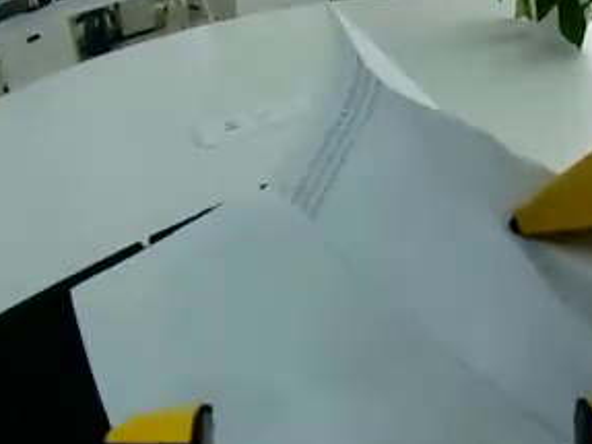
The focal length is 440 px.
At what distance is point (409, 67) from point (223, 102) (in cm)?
28.0

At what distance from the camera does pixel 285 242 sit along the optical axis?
0.314 meters

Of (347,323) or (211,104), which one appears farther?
(211,104)

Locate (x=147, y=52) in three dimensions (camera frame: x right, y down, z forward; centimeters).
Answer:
(-32.5, -34.1, 82.5)

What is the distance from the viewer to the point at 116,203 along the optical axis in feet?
1.290

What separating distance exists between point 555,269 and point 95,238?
1.146 ft

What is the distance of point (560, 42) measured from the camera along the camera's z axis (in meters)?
0.740

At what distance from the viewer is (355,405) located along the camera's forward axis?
211mm

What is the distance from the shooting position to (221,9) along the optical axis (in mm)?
2701

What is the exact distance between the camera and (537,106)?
1.591 ft

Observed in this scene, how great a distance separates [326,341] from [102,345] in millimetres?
151

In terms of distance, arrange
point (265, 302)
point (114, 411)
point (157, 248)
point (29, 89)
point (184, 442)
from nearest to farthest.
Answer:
point (184, 442) → point (114, 411) → point (265, 302) → point (157, 248) → point (29, 89)

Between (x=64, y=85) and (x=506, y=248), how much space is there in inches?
33.35

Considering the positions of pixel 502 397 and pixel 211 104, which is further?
pixel 211 104

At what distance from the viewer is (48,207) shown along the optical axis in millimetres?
405

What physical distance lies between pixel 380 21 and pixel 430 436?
0.874 m

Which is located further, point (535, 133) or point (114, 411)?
point (535, 133)

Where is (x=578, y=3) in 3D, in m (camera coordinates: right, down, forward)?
(0.485, -0.400, 0.584)

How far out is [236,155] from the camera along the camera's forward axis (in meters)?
0.436

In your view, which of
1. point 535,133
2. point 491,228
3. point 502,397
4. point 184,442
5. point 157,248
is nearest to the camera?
point 184,442

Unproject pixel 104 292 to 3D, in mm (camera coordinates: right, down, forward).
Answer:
(-146, 52, 301)

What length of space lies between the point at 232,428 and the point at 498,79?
1.877 feet

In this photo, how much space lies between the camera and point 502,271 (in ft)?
0.485
